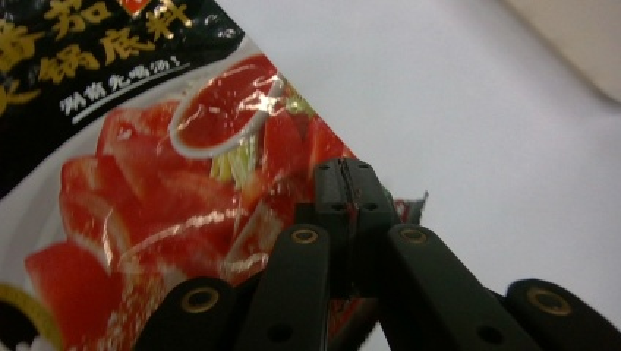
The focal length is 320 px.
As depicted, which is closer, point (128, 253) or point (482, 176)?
point (128, 253)

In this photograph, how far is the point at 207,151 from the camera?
0.306ft

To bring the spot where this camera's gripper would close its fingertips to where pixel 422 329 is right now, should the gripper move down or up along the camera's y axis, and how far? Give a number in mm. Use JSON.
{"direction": "down", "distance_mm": 20}

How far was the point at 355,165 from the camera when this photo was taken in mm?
100

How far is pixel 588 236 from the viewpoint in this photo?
0.505 ft

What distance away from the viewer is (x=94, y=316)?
3.23 inches

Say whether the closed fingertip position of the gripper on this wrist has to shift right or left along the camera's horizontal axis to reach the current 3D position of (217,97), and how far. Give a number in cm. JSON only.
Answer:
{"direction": "left", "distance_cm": 3.9}

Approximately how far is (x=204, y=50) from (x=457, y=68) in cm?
13.4

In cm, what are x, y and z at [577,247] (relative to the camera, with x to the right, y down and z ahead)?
(12.7, 3.4, 15.0)

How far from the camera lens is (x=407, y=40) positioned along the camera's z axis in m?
0.174

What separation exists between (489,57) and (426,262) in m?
0.166

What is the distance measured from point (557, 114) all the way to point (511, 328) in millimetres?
177

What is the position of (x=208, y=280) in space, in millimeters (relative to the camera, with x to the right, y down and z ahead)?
(-20, 21, 63)

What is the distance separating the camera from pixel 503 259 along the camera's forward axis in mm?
141

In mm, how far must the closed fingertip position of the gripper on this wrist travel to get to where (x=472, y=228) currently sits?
72

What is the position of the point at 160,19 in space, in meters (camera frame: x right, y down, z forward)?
(-0.058, -0.060, 0.122)

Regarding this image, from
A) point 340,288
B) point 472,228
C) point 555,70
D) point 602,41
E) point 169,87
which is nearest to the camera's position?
point 340,288

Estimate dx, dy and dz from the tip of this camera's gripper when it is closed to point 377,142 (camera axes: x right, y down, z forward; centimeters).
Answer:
(2.2, -2.3, 3.6)

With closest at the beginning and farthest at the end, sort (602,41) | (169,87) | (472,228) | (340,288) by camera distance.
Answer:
1. (340,288)
2. (169,87)
3. (472,228)
4. (602,41)

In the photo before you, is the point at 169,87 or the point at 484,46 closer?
the point at 169,87

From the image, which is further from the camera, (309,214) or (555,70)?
(555,70)

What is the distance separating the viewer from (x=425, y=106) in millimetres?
162

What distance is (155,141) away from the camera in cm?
9.1

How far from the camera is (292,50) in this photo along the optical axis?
158 millimetres

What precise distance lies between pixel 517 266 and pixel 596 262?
44 mm

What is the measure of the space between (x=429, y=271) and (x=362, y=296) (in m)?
0.024
